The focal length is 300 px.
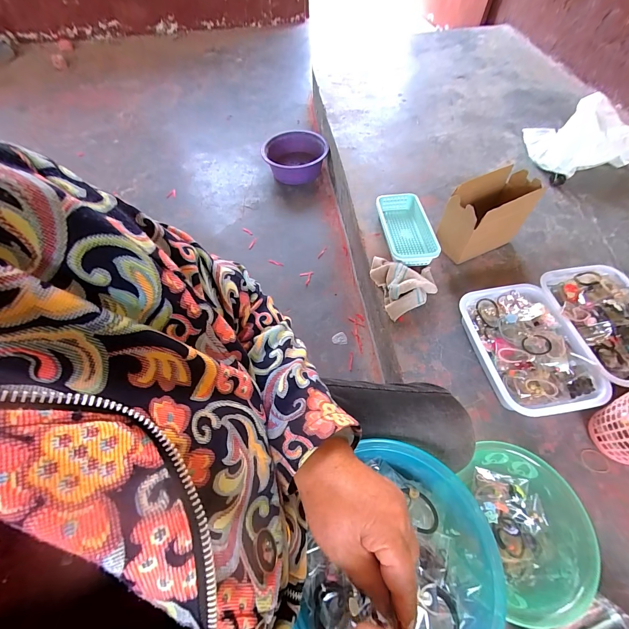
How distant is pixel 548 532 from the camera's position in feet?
1.686

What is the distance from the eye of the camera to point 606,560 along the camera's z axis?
503 mm

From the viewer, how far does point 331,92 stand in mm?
1555

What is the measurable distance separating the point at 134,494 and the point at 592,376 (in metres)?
0.785

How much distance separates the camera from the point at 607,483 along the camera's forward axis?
0.561 meters

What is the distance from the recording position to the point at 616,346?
0.616m

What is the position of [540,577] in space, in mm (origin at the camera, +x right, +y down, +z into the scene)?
(365, 424, 482)

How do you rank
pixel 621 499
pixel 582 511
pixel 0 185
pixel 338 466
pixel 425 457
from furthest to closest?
pixel 621 499
pixel 582 511
pixel 425 457
pixel 338 466
pixel 0 185

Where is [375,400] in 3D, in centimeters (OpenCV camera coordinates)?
(8.3, 11.7, 40.5)

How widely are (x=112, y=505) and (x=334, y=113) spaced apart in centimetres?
153.8

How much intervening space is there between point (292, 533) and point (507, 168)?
2.977 ft

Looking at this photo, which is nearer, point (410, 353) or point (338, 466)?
point (338, 466)

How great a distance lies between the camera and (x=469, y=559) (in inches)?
12.96

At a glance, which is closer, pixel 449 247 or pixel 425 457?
pixel 425 457

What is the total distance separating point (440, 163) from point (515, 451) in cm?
95.3

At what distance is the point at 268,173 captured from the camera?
1380 millimetres

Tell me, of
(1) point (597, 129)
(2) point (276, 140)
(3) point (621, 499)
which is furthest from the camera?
(2) point (276, 140)

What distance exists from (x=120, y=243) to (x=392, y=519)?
0.240 meters

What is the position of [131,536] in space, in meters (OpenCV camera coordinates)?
(-0.066, 0.079, 0.107)

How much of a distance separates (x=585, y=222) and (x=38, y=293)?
4.089 ft

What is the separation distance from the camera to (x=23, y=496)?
3.92 inches

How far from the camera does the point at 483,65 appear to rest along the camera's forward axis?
147.5 centimetres

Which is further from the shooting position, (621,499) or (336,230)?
(336,230)
